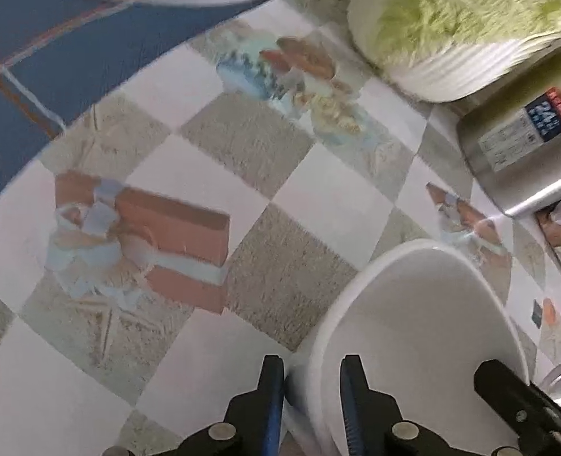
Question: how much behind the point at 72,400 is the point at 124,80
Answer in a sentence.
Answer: Depth difference is 71mm.

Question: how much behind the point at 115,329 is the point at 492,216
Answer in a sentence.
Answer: Depth difference is 146mm.

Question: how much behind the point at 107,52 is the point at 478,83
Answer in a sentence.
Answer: Depth difference is 50mm.

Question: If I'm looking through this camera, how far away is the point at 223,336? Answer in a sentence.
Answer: I'd estimate 150mm.

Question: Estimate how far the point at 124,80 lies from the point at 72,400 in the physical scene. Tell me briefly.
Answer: 174mm or so.

